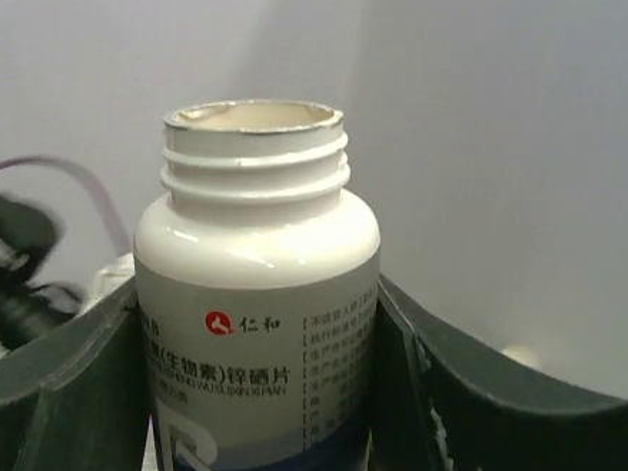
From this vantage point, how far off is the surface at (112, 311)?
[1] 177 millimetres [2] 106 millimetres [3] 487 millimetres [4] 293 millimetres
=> 2
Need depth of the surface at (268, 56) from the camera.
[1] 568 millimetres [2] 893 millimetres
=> 2
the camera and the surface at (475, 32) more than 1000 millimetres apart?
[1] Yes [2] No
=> 2
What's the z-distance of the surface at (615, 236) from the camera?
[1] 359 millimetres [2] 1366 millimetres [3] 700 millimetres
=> 3
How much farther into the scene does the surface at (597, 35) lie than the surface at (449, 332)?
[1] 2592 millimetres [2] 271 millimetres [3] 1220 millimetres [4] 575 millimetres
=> 4
